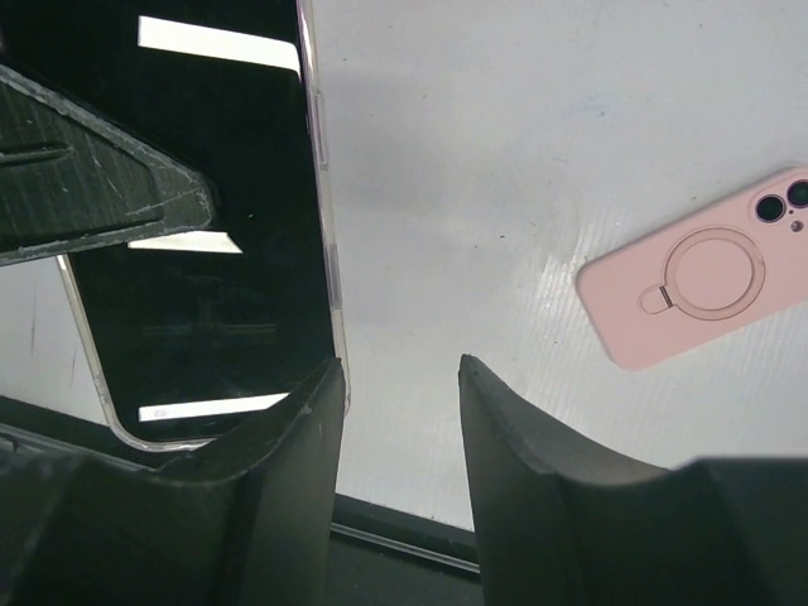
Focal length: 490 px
the pink phone case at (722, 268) side relative to gripper (left/right):
Right.
the pink phone case axial distance ahead of gripper:
13 centimeters.
